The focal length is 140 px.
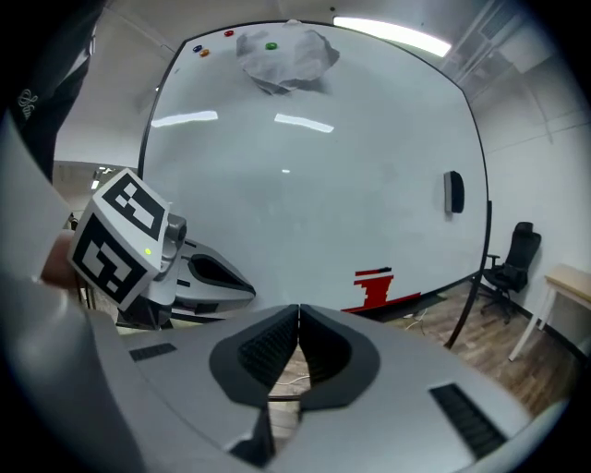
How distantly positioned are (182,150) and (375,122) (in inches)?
16.58

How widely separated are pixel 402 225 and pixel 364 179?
0.14m

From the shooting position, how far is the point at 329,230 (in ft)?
0.86

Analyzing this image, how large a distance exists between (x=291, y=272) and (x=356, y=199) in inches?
7.67

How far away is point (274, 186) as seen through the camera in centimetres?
24.3

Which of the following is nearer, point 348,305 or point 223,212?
point 223,212

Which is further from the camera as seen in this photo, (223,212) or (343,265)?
(343,265)

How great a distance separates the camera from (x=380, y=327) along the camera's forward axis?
2.38 inches

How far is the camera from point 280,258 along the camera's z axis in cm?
26.3

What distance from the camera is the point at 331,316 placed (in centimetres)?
8.3

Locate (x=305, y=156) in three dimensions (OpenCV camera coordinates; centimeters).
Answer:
(1.5, -14.9, 23.8)

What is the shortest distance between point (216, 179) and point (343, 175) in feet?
0.80

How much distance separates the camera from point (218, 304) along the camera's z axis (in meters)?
0.13

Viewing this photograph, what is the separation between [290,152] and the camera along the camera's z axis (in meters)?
0.23

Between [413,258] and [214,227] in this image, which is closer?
[214,227]

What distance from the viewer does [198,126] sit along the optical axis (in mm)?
209

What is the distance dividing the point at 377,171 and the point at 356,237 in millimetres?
146

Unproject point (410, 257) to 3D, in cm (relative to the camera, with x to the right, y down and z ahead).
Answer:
(27.9, 5.1, 28.7)

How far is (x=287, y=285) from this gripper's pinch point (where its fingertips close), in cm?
17.4

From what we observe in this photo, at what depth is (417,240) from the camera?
282 millimetres

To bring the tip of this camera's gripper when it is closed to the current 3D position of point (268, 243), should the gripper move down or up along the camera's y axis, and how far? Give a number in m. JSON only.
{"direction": "up", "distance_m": 0.040}

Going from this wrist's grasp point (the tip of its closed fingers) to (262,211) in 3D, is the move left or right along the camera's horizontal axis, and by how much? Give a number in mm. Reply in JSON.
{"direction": "left", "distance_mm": 56}

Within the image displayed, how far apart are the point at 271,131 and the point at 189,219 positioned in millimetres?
235

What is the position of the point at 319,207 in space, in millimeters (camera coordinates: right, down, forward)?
(40, -55, 254)

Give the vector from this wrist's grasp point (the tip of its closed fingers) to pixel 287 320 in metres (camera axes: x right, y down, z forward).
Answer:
(0.000, 0.004, -0.020)
